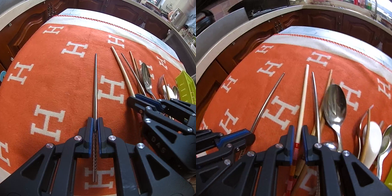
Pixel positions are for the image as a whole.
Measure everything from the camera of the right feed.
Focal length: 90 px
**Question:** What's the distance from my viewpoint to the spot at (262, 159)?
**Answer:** ~6.2 cm.

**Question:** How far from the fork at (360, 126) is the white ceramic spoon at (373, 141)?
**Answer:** ~3.2 cm.

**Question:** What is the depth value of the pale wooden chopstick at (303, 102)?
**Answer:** ~14.3 cm.

